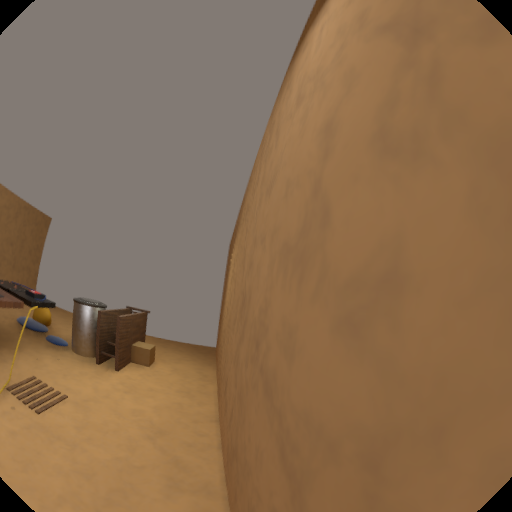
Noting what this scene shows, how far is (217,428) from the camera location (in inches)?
58.64

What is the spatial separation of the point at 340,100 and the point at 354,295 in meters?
0.372

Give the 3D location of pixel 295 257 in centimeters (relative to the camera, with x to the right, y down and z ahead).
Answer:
(9.1, 0.3, 46.6)

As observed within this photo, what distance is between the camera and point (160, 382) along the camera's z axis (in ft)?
7.445

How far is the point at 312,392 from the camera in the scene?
268mm

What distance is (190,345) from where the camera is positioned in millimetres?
4786

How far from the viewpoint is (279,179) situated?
74.8 cm

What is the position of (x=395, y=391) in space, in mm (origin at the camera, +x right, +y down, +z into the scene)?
(129, 126, 128)

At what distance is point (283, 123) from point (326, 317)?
35.63 inches

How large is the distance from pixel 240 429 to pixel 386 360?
0.882m

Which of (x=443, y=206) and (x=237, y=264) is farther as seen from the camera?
(x=237, y=264)

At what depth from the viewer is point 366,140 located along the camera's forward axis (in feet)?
0.755

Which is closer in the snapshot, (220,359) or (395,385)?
(395,385)

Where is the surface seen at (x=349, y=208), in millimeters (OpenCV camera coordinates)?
(136, -69, 270)

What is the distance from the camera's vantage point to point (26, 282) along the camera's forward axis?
334.3cm

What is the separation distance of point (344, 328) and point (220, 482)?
1589mm

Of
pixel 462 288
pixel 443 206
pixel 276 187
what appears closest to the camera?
pixel 462 288

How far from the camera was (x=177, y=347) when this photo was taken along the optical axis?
14.198 feet

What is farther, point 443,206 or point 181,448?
point 181,448

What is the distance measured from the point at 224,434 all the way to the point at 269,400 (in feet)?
4.115

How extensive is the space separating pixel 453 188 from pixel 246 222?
66.72 inches

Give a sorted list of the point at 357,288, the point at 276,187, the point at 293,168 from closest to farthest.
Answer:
the point at 357,288 < the point at 293,168 < the point at 276,187

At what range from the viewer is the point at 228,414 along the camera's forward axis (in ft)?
3.581
